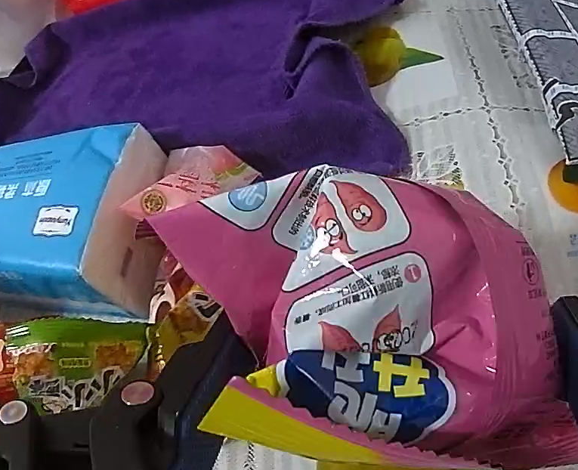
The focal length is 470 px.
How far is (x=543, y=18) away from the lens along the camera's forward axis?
0.700 ft

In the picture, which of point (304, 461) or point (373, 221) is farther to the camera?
point (304, 461)

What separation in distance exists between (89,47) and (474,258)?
17.99 inches

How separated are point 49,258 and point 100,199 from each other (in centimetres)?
3.6

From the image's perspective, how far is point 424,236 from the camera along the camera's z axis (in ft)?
0.288

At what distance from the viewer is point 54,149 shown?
0.225m

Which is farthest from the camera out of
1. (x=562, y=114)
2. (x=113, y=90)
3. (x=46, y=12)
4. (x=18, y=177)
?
(x=46, y=12)

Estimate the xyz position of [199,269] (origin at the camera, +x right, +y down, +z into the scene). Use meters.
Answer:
(-0.020, 0.008, 0.100)

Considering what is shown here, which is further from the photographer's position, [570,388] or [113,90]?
[113,90]

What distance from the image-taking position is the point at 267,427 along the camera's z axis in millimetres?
77

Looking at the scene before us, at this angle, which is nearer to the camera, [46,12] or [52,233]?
[52,233]

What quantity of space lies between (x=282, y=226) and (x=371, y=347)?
3.2cm

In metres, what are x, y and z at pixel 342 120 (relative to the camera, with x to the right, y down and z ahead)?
(0.026, -0.056, 0.224)

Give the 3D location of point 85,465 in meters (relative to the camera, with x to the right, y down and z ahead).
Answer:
(-0.040, 0.042, 0.073)

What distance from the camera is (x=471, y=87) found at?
0.801 ft

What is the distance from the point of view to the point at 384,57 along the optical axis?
280 millimetres

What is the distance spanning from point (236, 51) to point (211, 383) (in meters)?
0.295

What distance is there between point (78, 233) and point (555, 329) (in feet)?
0.594

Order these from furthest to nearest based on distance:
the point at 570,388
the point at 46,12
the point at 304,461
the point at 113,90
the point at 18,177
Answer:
the point at 46,12 > the point at 113,90 > the point at 18,177 > the point at 304,461 > the point at 570,388

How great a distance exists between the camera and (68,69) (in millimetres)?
413

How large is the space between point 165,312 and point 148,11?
1.037 ft

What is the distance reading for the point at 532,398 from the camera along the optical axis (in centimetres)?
8.5

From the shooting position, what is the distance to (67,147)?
0.728ft
